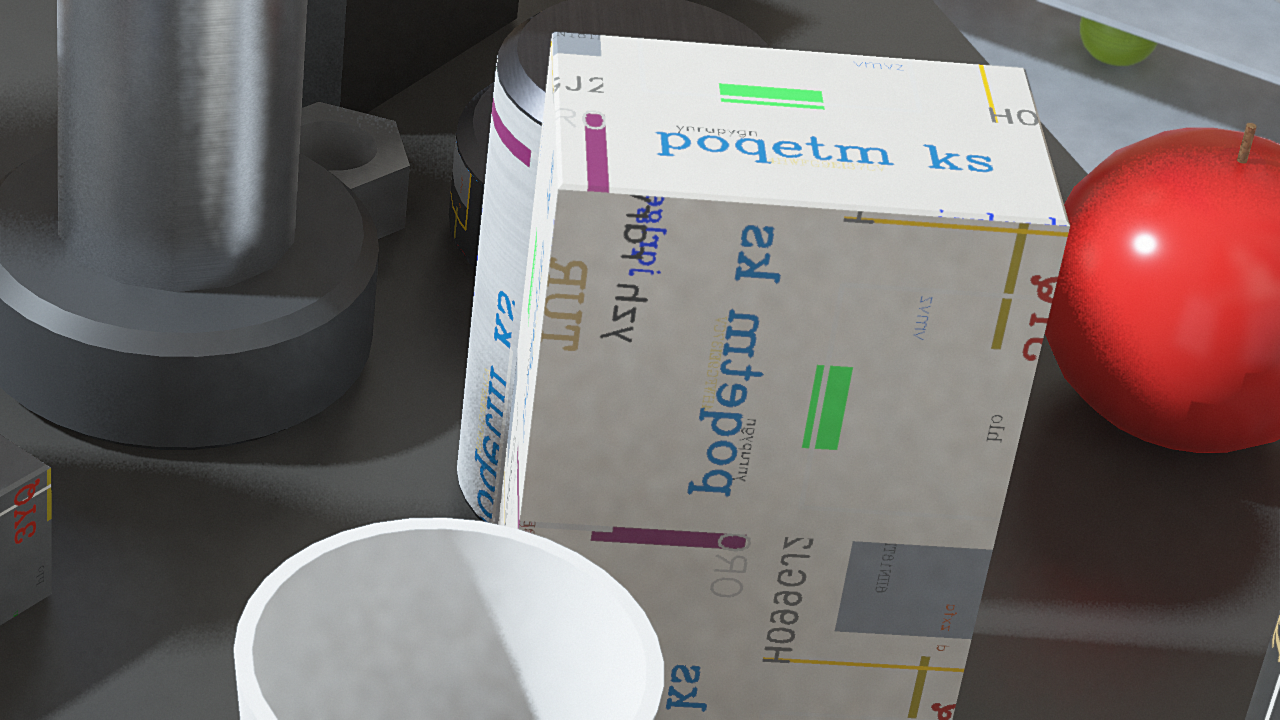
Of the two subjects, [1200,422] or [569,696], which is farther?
[1200,422]

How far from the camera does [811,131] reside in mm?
573

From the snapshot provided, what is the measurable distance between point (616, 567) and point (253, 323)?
140 mm

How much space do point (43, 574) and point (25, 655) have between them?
2.0cm

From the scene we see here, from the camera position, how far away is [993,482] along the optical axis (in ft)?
1.949

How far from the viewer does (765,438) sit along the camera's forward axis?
585 millimetres

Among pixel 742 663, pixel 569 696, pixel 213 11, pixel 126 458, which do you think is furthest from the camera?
pixel 126 458

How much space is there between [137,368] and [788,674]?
178 mm

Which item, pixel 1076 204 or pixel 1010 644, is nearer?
pixel 1010 644

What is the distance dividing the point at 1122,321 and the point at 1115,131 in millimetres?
1657

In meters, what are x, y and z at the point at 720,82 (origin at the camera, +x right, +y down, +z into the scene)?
(0.016, -0.055, 0.584)

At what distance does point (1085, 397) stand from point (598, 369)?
212mm

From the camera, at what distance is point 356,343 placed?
2.398 feet

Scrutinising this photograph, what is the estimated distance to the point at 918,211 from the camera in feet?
1.821

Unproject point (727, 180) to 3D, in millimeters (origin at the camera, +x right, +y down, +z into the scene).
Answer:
(16, -34, 556)

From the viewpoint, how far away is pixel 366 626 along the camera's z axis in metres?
0.543

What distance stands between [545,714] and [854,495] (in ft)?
0.277

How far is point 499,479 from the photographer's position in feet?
2.257

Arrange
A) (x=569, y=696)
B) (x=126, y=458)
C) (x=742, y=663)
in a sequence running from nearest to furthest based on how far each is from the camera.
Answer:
1. (x=569, y=696)
2. (x=742, y=663)
3. (x=126, y=458)

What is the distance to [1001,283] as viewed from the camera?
56.5 centimetres

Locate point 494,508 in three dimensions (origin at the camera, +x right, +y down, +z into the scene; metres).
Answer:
(-0.034, 0.035, 0.694)

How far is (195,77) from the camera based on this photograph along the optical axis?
2.211 feet

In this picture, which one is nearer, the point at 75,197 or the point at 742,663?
the point at 742,663
